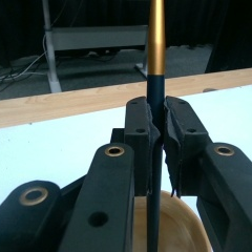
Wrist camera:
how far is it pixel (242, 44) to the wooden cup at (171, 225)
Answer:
1.308m.
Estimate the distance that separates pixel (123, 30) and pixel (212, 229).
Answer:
1.811m.
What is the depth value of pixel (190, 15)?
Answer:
2.289m.
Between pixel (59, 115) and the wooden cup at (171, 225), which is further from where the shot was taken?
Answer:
Pixel (59, 115).
